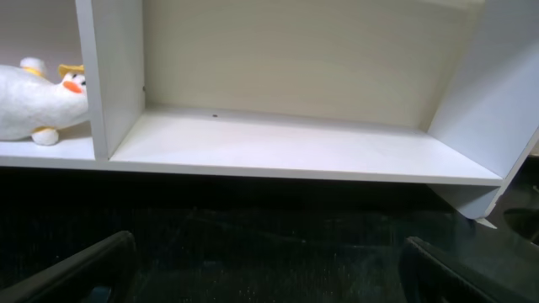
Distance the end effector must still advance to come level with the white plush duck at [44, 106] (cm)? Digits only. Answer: 20.5
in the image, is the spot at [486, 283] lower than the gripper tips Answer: yes
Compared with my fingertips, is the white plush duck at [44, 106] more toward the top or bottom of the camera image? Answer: top
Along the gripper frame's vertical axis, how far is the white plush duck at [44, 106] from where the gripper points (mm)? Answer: 20 down
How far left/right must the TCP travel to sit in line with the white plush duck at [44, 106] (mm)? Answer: 244 to the left
